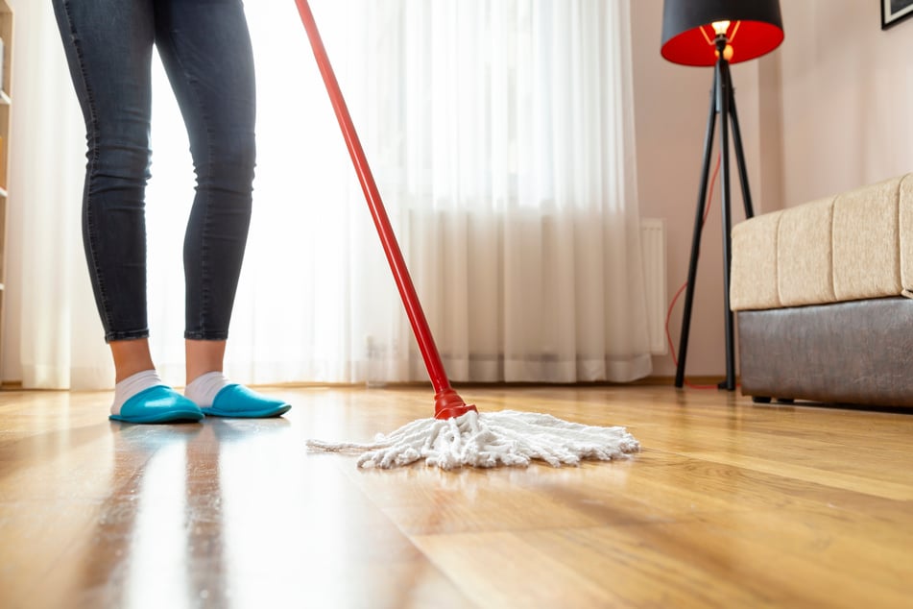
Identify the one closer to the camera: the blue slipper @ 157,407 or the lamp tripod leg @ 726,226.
the blue slipper
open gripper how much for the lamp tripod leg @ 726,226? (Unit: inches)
1.1 inches
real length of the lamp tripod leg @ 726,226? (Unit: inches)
40.2 inches
